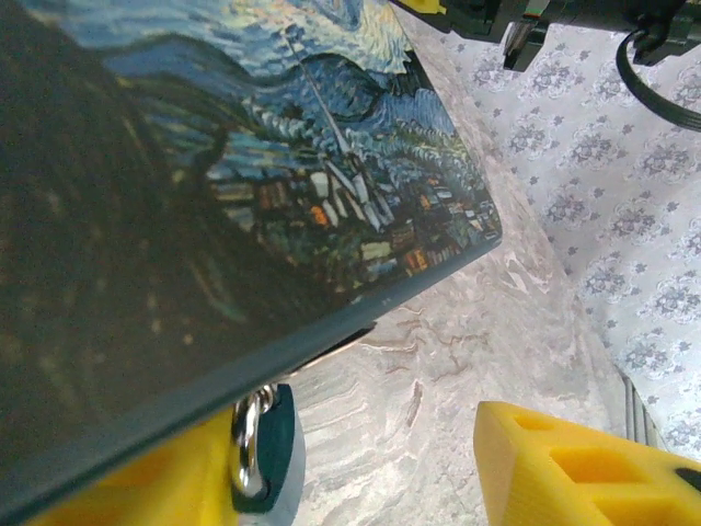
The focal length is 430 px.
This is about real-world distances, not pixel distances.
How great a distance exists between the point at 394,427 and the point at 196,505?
0.113 metres

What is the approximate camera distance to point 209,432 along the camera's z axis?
0.244 feet

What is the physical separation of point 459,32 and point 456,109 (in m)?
0.342

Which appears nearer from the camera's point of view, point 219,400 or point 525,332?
point 219,400

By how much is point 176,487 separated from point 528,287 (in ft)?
1.275

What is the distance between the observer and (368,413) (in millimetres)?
160

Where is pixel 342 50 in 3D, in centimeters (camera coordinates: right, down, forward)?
(-0.3, -4.4, 8.8)

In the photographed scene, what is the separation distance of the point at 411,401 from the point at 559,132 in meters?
0.555

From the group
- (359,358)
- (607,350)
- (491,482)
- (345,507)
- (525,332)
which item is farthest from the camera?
(607,350)

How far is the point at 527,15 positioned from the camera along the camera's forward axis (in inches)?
5.79

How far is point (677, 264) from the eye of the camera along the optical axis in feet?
1.823

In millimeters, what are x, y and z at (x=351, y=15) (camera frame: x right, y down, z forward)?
(-1, -56, 96)

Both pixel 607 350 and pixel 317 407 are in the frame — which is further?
pixel 607 350

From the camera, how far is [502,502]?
0.076m

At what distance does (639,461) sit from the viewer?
0.209 feet

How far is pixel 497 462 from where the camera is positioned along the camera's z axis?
78mm

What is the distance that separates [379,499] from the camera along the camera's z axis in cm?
14.5

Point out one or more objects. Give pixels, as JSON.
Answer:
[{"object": "box lid", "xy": [219, 197]}, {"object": "teal padlock", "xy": [261, 444]}]
